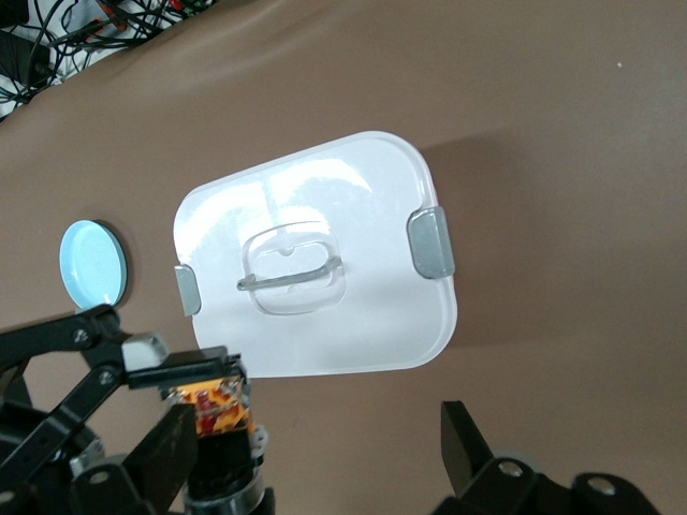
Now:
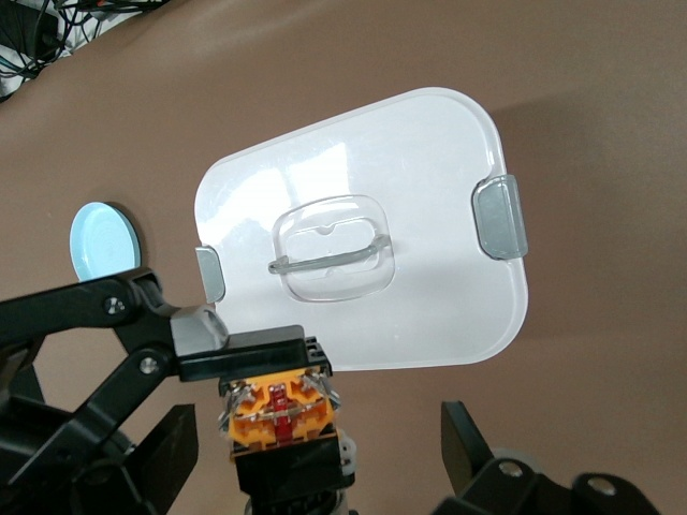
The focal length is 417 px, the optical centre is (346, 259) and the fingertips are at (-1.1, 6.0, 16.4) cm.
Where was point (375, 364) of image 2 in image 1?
[331, 369]
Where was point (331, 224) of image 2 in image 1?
[291, 247]
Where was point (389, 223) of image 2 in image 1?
[340, 246]
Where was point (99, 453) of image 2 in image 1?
[70, 441]
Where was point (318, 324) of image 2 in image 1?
[281, 334]
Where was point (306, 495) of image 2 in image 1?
[225, 472]
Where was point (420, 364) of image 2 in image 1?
[368, 368]
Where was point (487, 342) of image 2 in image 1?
[423, 349]
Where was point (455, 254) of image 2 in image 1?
[394, 274]
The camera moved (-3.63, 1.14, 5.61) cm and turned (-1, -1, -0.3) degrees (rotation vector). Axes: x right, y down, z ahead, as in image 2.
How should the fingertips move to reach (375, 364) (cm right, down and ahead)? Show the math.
Same point in image 1: (331, 369)
Lens distortion: small
Corrected for the turn = (331, 369) rotated by (1, 1, 0.3) degrees = (338, 361)
Disparity in x = 338 - 375 = -37 px
Pixels from centre = 338 - 346 = -8 px
Depth = (focal length * move right - pixels from centre * move ahead) / disparity = (417 * (-3.63) - (-8) * 5.61) / (-37) = (-1513.71 - (-44.88)) / (-37) = -1468.83 / (-37) = 39.7 cm
Right of the camera = (x - centre x) * depth / focal length = (375 - 346) * 39.7 / 417 = 2.8 cm
Down from the camera = (y - centre y) * depth / focal length = (364 - 259) * 39.7 / 417 = 10.0 cm
From the fingertips = (right, down, depth) - fingertips = (2.8, 10.0, 39.7) - (-1.1, 6.0, 16.4) = (3.9, 4.0, 23.3) cm
Is that point where the fingertips would close? no
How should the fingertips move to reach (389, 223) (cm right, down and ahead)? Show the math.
Same point in image 1: (340, 246)
Lens distortion: small
Corrected for the turn = (340, 246) rotated by (1, 1, 0.3) degrees = (347, 239)
Disparity in x = 347 - 389 = -42 px
Pixels from centre = 347 - 346 = 1 px
Depth = (focal length * move right - pixels from centre * move ahead) / disparity = (417 * (-3.63) - 1 * 5.61) / (-42) = (-1513.71 - 5.61) / (-42) = -1519.32 / (-42) = 36.2 cm
Right of the camera = (x - centre x) * depth / focal length = (389 - 346) * 36.2 / 417 = 3.7 cm
Down from the camera = (y - centre y) * depth / focal length = (223 - 259) * 36.2 / 417 = -3.1 cm
From the fingertips = (right, down, depth) - fingertips = (3.7, -3.1, 36.2) - (-1.1, 6.0, 16.4) = (4.8, -9.1, 19.8) cm
Is that point where the fingertips would close? no
